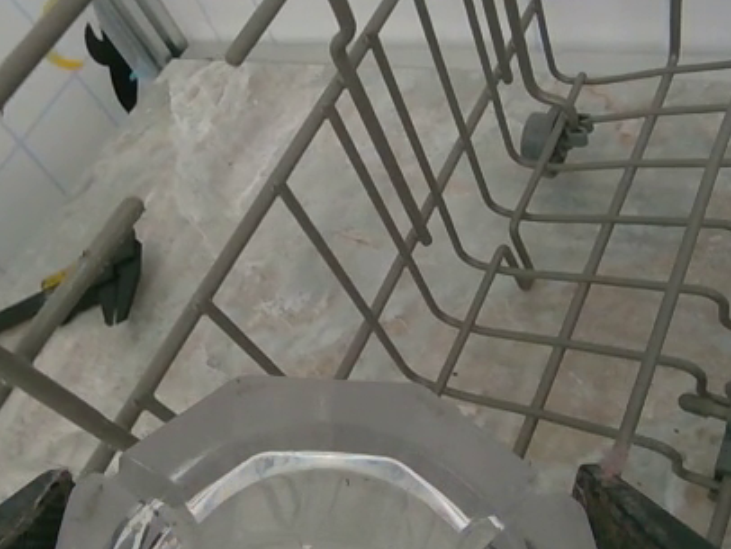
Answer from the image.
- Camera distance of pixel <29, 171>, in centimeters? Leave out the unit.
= 54.7
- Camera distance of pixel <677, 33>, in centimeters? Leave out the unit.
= 31.3
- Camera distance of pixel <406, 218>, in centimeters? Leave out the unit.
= 38.9
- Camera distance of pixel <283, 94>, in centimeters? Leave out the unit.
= 49.2
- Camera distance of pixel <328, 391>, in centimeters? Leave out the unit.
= 9.4
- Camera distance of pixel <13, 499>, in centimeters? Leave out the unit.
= 7.8
